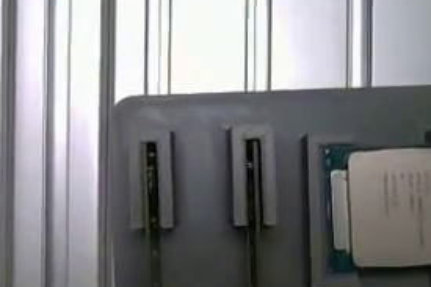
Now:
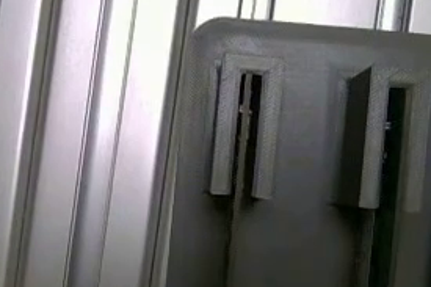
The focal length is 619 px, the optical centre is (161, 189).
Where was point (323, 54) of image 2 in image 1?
[206, 113]
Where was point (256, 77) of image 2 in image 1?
[151, 144]
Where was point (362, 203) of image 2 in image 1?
[236, 222]
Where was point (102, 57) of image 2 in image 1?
[50, 131]
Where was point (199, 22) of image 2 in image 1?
[116, 99]
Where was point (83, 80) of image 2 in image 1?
[38, 150]
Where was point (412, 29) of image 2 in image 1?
[273, 84]
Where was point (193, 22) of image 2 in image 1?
[113, 97]
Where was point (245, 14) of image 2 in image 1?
[150, 87]
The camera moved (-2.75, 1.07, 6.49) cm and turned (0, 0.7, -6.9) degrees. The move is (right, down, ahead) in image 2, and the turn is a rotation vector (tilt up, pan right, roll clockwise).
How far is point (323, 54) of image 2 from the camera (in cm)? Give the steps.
Same point in image 1: (206, 113)
Lens distortion: small
With the camera's turn undone = (206, 113) rotated by (0, -0.7, 6.9) degrees = (207, 119)
Parallax in x = 207 - 323 = -116 px
Pixels from centre = 207 - 161 = 46 px
Depth = (focal length * move right - pixels from centre * move ahead) / parallax = (619 * (-2.75) - 46 * 6.49) / (-116) = (-1702.25 - 298.54) / (-116) = -2000.79 / (-116) = 17.2 cm
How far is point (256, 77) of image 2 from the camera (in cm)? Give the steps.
Same point in image 1: (151, 144)
Lens distortion: small
With the camera's turn undone = (151, 144) rotated by (0, -0.7, 6.9) degrees = (149, 143)
Parallax in x = 149 - 256 = -107 px
Pixels from centre = 149 - 161 = -12 px
Depth = (focal length * move right - pixels from centre * move ahead) / parallax = (619 * (-2.75) - (-12) * 6.49) / (-107) = (-1702.25 - (-77.88)) / (-107) = -1624.37 / (-107) = 15.2 cm
